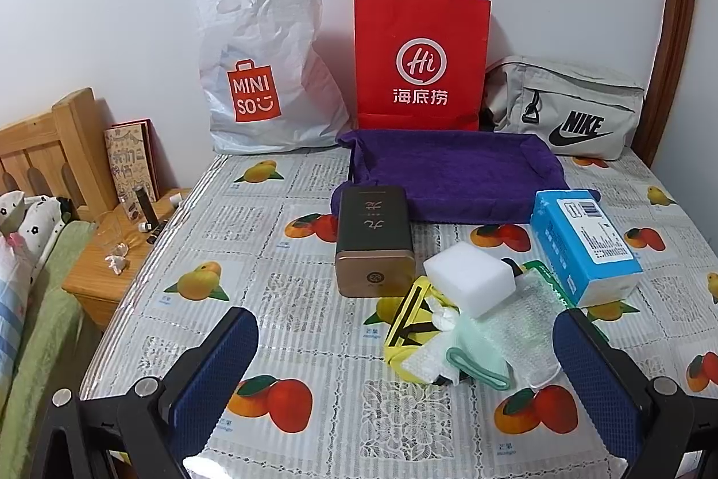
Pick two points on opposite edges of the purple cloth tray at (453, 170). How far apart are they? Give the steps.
Real span: about 34.6 cm
Opposite edges: (347, 175), (565, 180)
Span in pixels = sqrt((565 - 347)^2 + (180 - 175)^2) = 218 px
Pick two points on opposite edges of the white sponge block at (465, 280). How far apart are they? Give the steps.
Real span: about 5.5 cm
Opposite edges: (448, 300), (489, 254)
Span in pixels = sqrt((489 - 448)^2 + (300 - 254)^2) = 62 px
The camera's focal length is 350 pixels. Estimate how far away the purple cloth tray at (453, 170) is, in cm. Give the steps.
Distance from the camera = focal length * real span / span in pixels = 350 * 34.6 / 218 = 55.6 cm
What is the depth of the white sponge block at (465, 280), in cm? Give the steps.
Distance from the camera = focal length * real span / span in pixels = 350 * 5.5 / 62 = 31.0 cm
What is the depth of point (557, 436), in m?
0.250
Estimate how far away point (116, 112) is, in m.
0.674
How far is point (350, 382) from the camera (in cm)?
29.5
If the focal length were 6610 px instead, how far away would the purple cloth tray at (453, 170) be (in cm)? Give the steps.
Distance from the camera = focal length * real span / span in pixels = 6610 * 34.6 / 218 = 1049.1 cm
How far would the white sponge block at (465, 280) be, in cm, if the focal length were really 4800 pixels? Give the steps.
Distance from the camera = focal length * real span / span in pixels = 4800 * 5.5 / 62 = 425.8 cm
